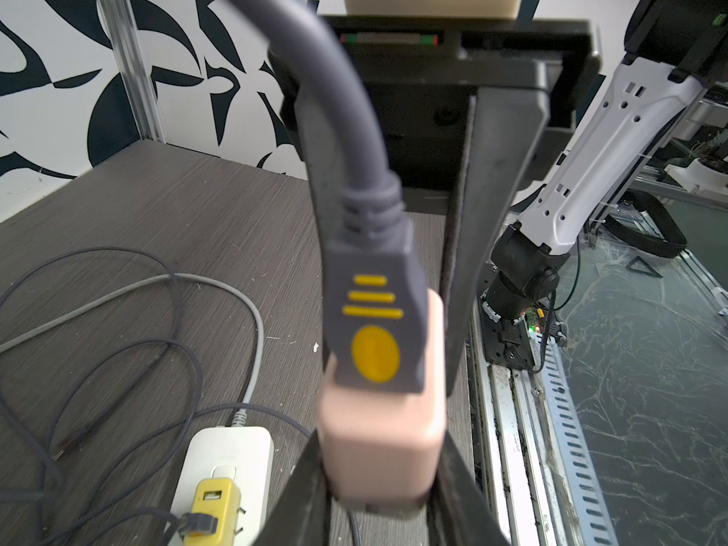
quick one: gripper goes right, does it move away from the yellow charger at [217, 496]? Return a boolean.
true

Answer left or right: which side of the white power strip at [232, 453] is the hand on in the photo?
right

